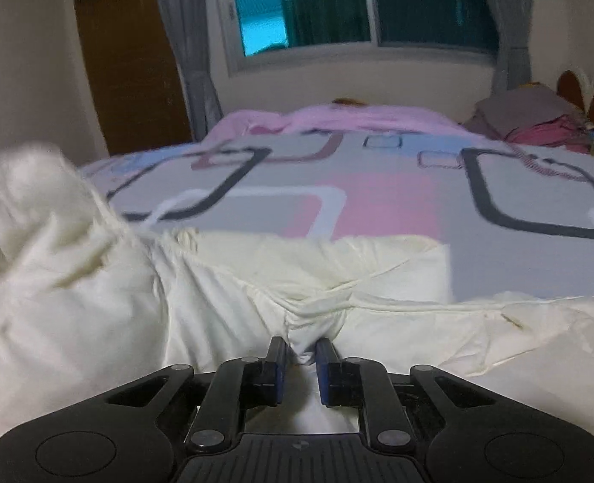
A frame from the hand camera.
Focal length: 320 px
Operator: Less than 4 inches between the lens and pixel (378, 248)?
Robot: No
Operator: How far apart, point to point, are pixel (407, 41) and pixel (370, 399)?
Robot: Approximately 77.2 inches
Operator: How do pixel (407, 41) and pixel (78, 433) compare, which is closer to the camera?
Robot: Pixel (78, 433)
